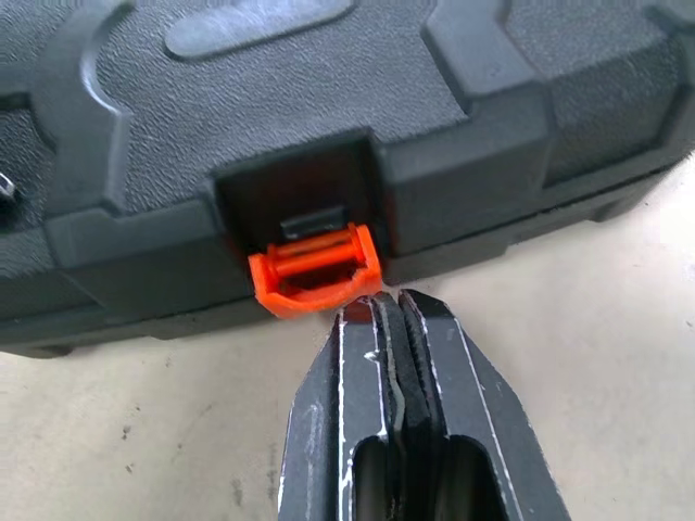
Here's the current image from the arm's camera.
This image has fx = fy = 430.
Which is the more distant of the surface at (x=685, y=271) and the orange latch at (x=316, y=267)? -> The surface at (x=685, y=271), by depth.
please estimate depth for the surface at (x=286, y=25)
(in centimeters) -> Roughly 9.3 centimeters.
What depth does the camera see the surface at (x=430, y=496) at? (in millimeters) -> I'd estimate 61 millimeters.
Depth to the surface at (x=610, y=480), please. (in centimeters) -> It's 8.8 centimeters away.
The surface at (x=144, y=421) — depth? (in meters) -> It's about 0.112 meters away.
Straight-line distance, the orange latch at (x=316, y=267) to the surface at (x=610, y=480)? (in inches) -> Approximately 3.0 inches.
